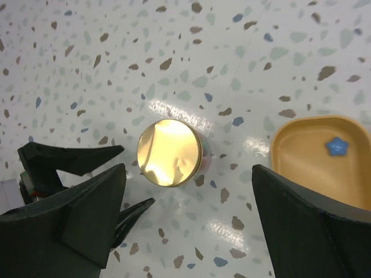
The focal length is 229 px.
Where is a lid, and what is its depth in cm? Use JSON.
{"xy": [169, 152], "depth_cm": 27.1}
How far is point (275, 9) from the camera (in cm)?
32.2
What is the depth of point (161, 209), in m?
0.338
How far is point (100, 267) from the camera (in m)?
0.109
